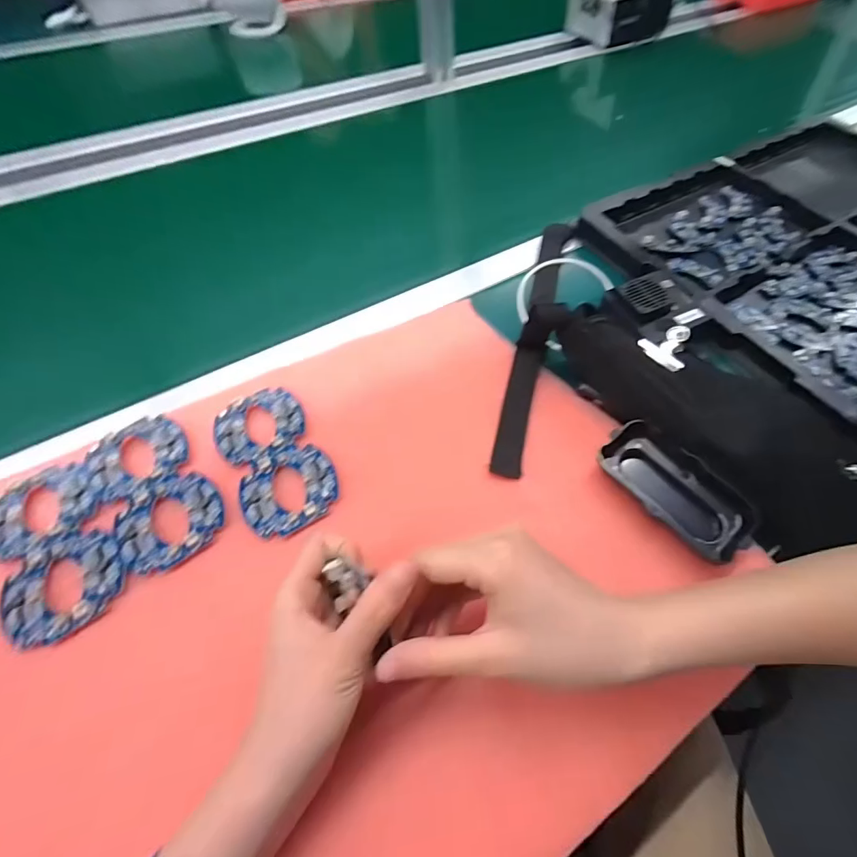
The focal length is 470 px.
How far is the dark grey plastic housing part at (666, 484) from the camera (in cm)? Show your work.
Opposite edges: (613, 434), (747, 548)
Real size ≈ 12.8 cm
Size in the image = sqrt((747 - 613)^2 + (548 - 434)^2) = 176 px
Depth = focal length * real size / size in the image = 470 * 12.8 / 176 = 34.2 cm
